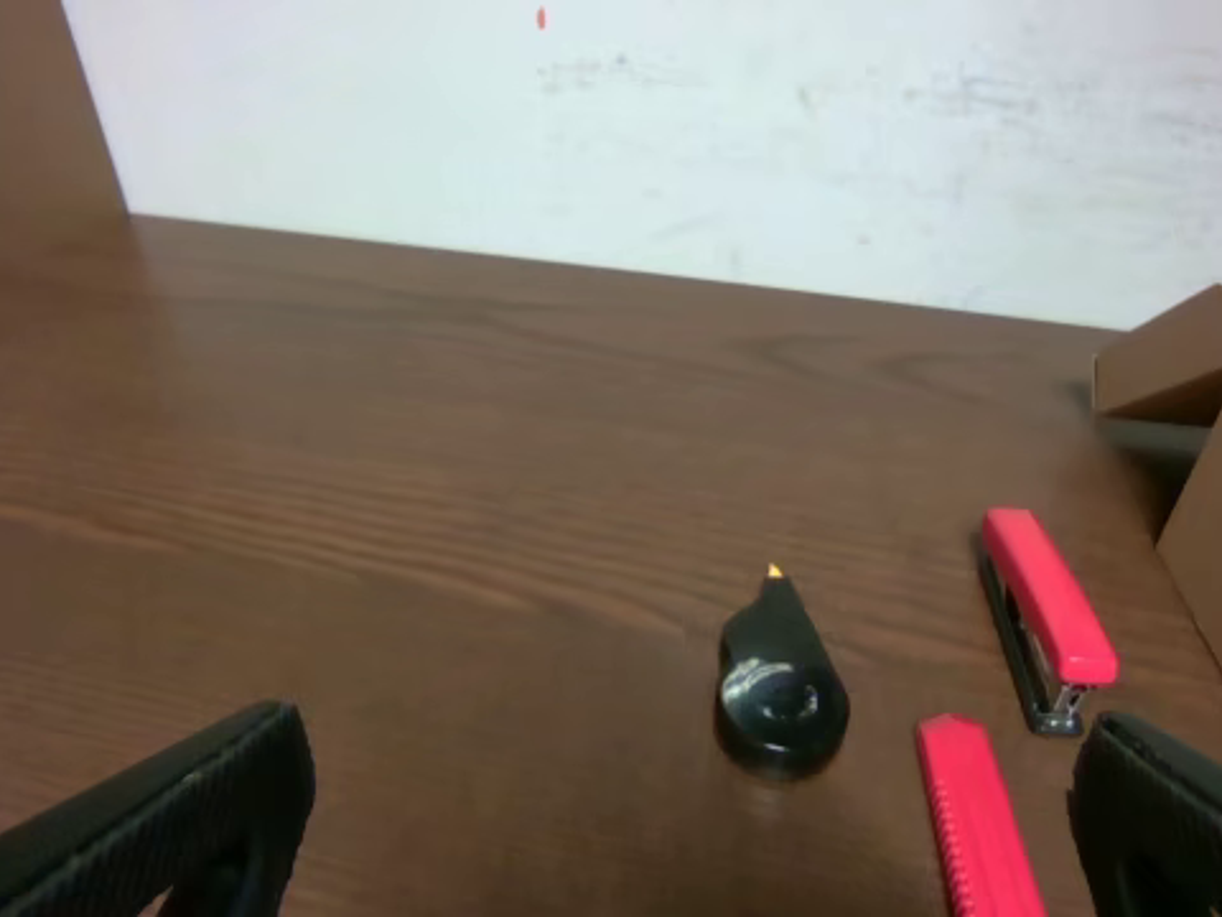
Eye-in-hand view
Measured across, the black bottle comes to 4.3 centimeters.
In real life, the black bottle is about 6.3 centimeters long.
